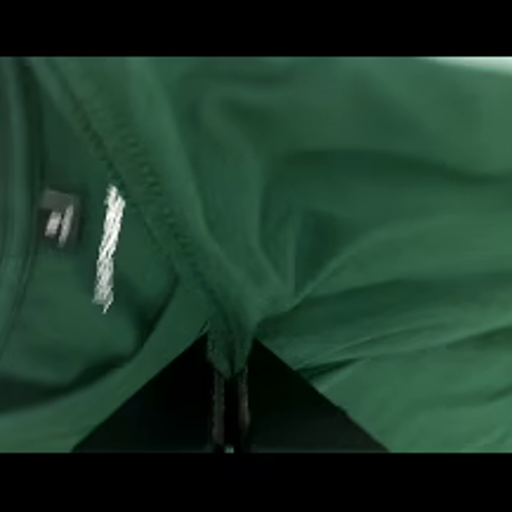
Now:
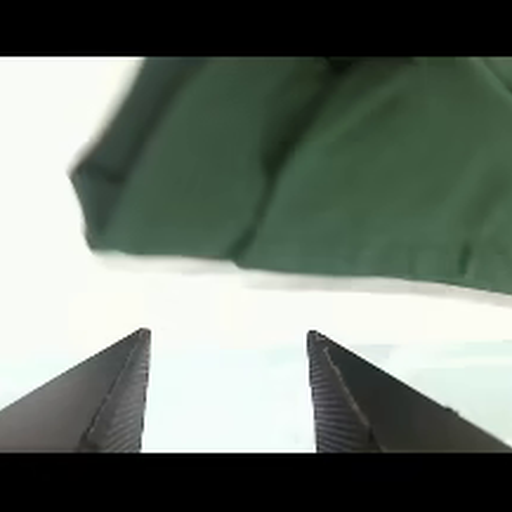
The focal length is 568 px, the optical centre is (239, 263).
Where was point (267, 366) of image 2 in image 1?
out of view
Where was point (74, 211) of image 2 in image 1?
out of view
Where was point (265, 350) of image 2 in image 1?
out of view
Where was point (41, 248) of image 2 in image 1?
out of view
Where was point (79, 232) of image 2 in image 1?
out of view
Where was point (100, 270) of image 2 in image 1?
out of view
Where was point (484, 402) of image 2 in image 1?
out of view
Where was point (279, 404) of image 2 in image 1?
out of view
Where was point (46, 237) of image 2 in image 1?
out of view
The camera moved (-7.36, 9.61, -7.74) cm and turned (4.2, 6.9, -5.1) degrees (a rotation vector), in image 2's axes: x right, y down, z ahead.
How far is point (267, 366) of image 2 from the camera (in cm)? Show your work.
In image 1: out of view, so can't triangulate
Depth: about 36.0 cm
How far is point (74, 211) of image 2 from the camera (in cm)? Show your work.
In image 1: out of view, so can't triangulate
Depth: about 26.9 cm
